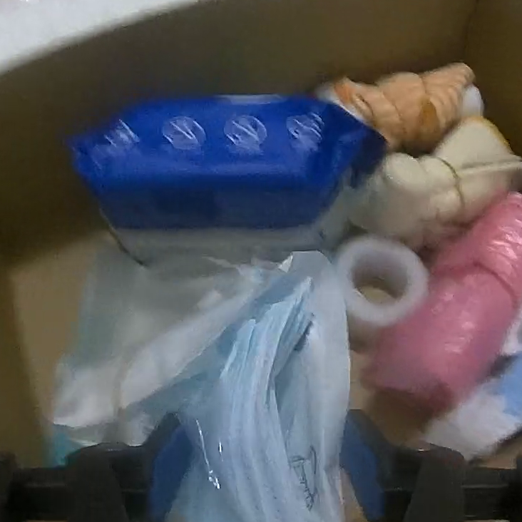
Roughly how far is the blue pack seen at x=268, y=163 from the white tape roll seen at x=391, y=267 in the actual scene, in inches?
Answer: 3.2
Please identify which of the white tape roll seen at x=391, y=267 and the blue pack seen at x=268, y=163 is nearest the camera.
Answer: blue pack
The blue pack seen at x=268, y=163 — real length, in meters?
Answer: 0.126
